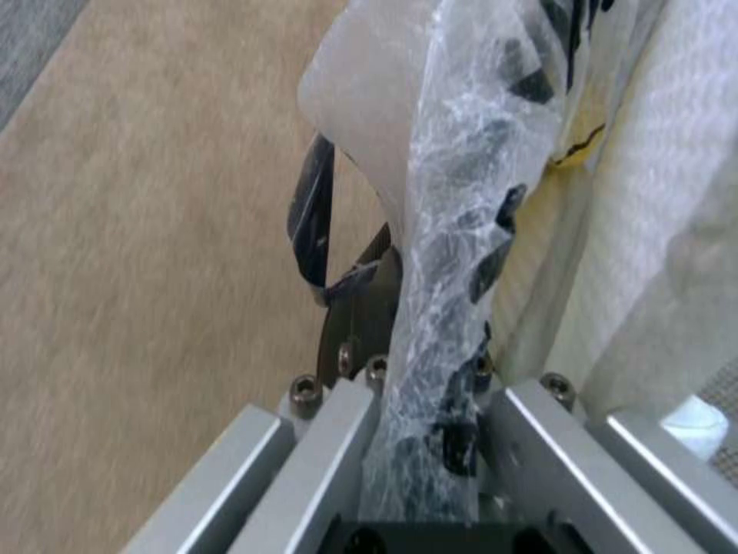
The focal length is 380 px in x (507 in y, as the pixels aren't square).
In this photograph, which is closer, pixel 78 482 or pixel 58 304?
pixel 78 482

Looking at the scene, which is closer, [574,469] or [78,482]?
[574,469]

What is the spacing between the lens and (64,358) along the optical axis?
332mm

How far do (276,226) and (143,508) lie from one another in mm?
227

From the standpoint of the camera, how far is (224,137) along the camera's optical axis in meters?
0.43

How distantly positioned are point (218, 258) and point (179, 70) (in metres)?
0.20

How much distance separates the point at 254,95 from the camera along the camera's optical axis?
1.501ft

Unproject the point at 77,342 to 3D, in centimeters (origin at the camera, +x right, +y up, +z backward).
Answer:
(-26.5, -4.3, -33.8)

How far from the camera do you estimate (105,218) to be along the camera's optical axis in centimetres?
37.8

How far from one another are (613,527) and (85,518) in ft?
1.24

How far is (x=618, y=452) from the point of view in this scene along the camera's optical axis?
0.262ft

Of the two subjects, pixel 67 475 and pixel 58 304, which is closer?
pixel 67 475

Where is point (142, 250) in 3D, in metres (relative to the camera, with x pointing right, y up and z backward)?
(-0.226, 0.022, -0.374)

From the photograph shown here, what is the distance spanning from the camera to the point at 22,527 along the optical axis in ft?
0.96

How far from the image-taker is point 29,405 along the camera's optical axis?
31.7cm

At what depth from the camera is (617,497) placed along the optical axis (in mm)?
65

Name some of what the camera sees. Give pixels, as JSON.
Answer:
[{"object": "crinkled plastic liner", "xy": [447, 292]}]

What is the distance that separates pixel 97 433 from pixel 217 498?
13.11 inches
